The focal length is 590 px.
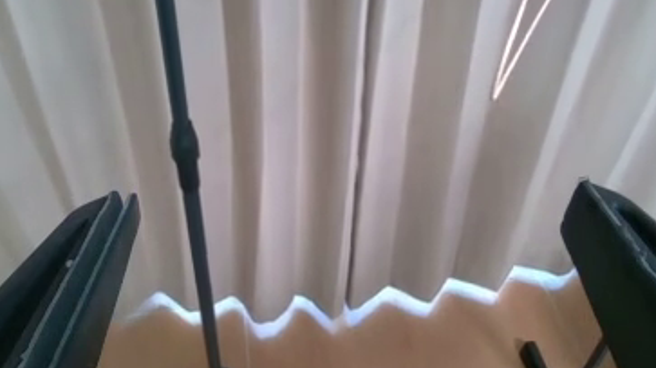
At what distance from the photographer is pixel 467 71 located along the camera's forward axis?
115.2 centimetres

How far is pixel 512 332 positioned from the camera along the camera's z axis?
1.52 m

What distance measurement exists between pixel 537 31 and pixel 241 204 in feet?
2.25

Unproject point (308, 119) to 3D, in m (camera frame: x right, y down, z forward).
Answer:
(-0.042, -0.127, 1.198)

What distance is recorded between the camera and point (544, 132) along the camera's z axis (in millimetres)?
1284

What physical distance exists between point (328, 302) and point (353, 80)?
0.63 meters

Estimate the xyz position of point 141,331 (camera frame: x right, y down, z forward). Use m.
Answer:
(-0.480, 0.378, 1.473)

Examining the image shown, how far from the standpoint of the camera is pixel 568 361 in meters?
1.46

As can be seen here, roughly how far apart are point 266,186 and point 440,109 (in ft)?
1.27

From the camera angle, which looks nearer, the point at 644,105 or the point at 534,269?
the point at 644,105

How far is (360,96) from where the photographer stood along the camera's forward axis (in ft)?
3.69

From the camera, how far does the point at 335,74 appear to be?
3.629ft

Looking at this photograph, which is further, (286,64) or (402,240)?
(402,240)

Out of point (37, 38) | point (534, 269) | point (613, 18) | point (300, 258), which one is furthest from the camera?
point (534, 269)

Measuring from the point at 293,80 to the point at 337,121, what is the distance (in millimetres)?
115

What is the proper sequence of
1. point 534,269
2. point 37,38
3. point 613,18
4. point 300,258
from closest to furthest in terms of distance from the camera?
point 37,38 < point 613,18 < point 300,258 < point 534,269

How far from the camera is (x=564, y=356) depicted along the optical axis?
147.0 cm

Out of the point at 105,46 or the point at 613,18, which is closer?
the point at 105,46

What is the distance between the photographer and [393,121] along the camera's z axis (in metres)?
1.21

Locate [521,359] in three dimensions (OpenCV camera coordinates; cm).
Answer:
(48.0, 44.0, 145.4)

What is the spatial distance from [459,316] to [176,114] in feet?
3.63

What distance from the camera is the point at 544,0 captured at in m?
1.11

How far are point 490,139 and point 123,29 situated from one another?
0.79m
